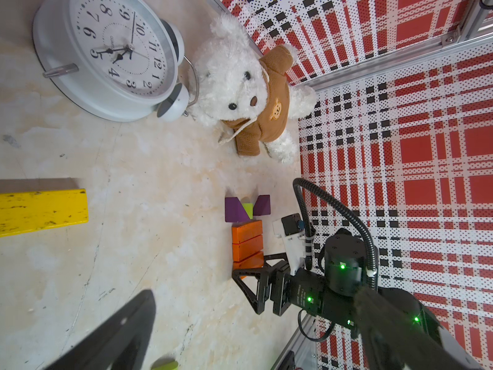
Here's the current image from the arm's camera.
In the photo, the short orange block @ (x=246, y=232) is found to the left of the gripper.
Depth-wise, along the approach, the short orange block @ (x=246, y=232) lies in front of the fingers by 25.7 centimeters.
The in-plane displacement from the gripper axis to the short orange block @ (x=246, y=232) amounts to 1.5 centimeters left and 17.2 centimeters down.
